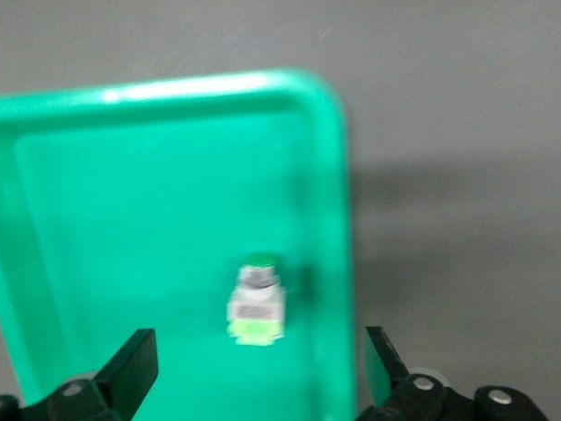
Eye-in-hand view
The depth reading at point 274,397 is twelve inches.
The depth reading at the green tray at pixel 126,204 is eleven inches.
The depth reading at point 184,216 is eleven inches.
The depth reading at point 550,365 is eleven inches.
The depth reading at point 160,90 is nine inches.
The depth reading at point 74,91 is nine inches.
